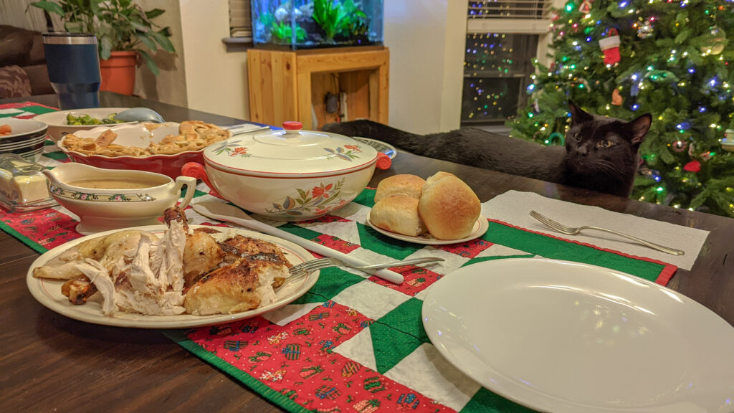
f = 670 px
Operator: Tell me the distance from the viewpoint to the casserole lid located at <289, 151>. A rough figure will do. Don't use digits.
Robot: Ninety centimetres.
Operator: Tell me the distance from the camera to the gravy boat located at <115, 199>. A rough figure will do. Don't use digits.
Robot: Eighty-two centimetres.
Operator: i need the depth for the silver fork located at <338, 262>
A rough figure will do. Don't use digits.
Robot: Seventy-five centimetres.
